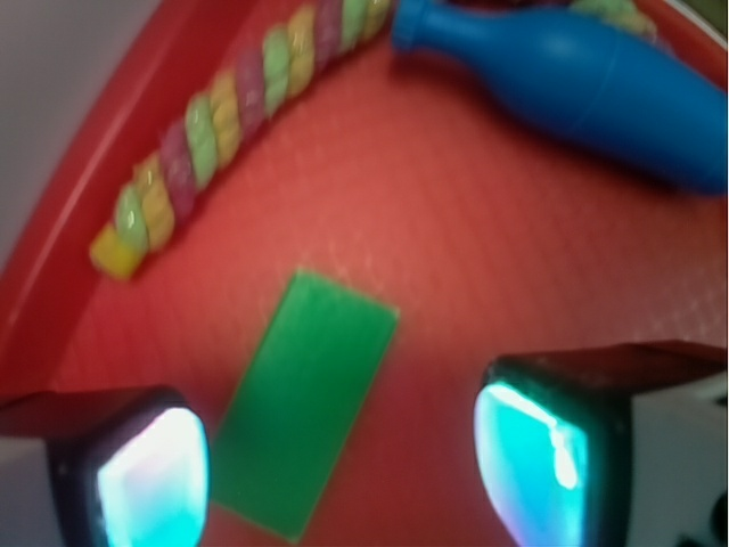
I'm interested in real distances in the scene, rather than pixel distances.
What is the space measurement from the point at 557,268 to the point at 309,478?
0.321 ft

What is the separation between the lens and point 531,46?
94mm

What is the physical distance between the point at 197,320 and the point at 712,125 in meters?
0.16

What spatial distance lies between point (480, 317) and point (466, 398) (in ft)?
0.08

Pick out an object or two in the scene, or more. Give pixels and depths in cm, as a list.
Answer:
- block [304,401]: 10.5 cm

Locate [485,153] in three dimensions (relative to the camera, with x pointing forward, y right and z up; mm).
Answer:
(119, 45, 40)

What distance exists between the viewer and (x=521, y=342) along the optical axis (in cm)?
11.4

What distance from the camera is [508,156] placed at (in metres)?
0.12

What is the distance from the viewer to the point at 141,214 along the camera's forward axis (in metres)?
0.10

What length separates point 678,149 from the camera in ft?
0.32

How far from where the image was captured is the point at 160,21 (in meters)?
0.10

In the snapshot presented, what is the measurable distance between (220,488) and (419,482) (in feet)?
0.19

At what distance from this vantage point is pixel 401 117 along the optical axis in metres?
0.12

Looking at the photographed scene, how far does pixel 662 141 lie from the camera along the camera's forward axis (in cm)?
9.7

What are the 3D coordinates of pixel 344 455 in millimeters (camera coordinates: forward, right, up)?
(109, -1, -52)
